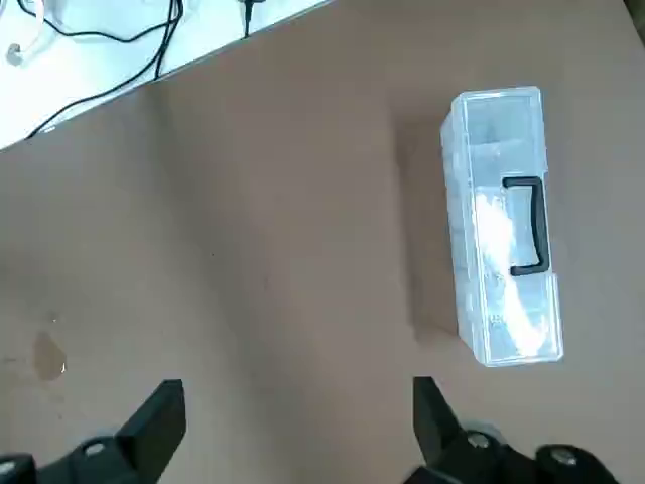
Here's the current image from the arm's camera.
[INFO] point 308,37 camera distance: 0.620 m
[INFO] depth at point 35,450: 0.655 m
[INFO] Distance (point 35,450, point 604,455): 0.926 m
[INFO] 3D distance between point 126,57 and point 431,365: 0.706 m
